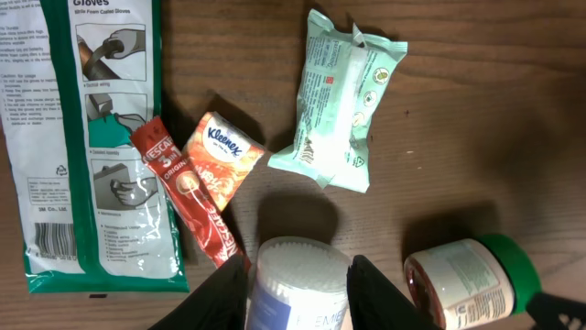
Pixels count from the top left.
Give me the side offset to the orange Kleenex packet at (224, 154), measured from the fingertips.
5.3 cm left.
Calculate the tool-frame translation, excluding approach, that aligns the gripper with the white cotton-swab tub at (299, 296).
0.4 cm right / 9.9 cm down.
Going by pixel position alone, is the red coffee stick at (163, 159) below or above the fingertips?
Above.
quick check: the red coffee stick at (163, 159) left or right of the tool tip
Left.
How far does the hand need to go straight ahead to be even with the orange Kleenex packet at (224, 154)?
13.4 cm.
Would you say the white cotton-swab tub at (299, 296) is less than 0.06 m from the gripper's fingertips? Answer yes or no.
No.
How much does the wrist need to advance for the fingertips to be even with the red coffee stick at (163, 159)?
11.5 cm.
